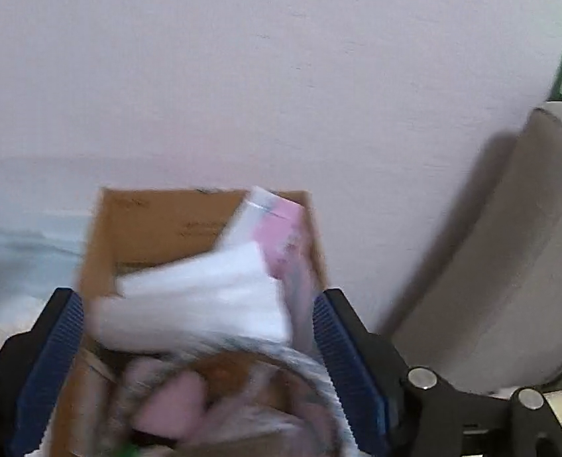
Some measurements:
### how much farther is the cardboard box seen at (156, 223) compared to the white folded paper seen at (196, 303)
Round it. Reply in plain English.
The cardboard box seen at (156, 223) is farther by 7 centimetres.

### Give the depth of point (382, 39) relative to the camera. Round it. Reply in plain English.
It's about 29 centimetres away.

### what depth is point (44, 93) at
Round it. Reply in plain English.
28 centimetres or so.

